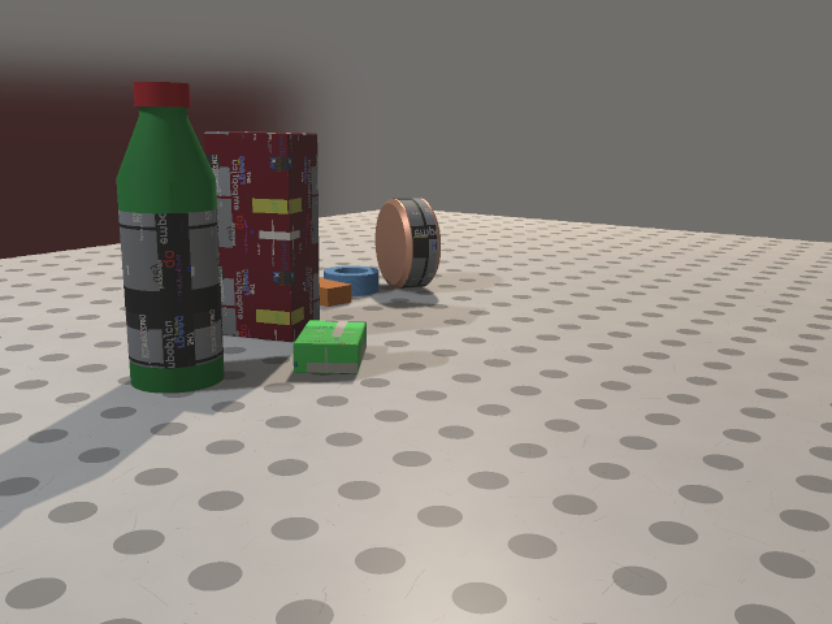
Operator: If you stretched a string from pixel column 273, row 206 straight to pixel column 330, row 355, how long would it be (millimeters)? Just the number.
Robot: 123
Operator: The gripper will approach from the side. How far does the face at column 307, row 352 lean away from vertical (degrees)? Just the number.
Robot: 0
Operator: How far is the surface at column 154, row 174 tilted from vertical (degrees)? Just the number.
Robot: 22
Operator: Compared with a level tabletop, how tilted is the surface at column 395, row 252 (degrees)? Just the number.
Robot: 90
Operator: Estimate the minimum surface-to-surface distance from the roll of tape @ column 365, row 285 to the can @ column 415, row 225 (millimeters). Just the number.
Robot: 11
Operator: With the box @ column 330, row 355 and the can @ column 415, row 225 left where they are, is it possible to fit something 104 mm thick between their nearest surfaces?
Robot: yes
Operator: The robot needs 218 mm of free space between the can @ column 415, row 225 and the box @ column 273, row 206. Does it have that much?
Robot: no
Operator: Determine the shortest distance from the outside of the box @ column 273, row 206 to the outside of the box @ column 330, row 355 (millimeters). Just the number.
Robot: 17
